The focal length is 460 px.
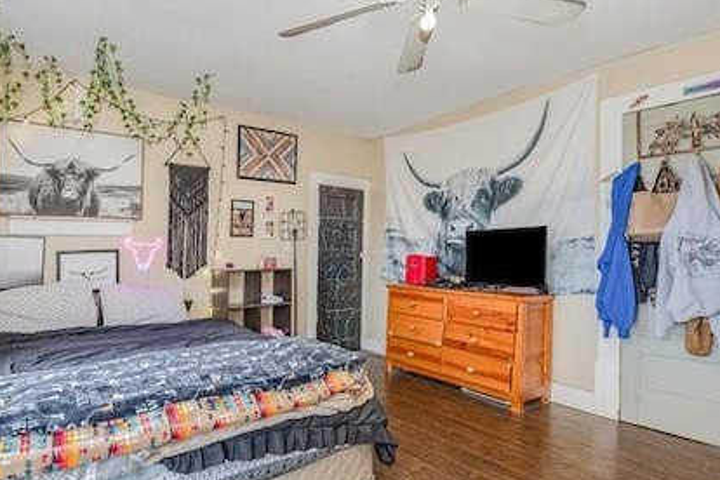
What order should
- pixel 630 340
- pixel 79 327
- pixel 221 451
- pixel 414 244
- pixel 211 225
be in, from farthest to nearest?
pixel 414 244 → pixel 211 225 → pixel 630 340 → pixel 79 327 → pixel 221 451

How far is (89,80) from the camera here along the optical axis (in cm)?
329

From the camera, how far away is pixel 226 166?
4112 mm

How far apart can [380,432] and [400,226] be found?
2951 mm

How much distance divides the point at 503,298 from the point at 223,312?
2.31 metres

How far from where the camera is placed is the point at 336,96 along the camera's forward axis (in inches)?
152

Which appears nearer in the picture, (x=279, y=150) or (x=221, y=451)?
(x=221, y=451)

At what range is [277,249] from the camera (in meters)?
4.49

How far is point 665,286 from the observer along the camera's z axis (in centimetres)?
313

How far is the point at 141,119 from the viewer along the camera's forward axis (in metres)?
3.57

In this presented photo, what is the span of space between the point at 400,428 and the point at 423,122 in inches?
119

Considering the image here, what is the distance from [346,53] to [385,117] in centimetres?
151

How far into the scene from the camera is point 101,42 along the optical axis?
273 centimetres

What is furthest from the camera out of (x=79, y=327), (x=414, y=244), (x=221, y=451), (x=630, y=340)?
(x=414, y=244)

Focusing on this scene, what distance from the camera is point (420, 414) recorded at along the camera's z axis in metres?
3.26

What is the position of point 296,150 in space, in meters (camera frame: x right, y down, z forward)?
(-0.68, -0.92, 4.64)

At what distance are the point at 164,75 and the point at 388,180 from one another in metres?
2.56

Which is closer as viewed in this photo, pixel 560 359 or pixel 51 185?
pixel 51 185

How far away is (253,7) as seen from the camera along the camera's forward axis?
2.40 m

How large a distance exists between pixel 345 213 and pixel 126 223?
7.73 feet

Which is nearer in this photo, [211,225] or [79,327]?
[79,327]

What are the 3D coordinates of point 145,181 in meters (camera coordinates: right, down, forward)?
(-1.80, -0.49, 3.60)

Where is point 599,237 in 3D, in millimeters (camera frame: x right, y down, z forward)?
(1686, -17, 3537)
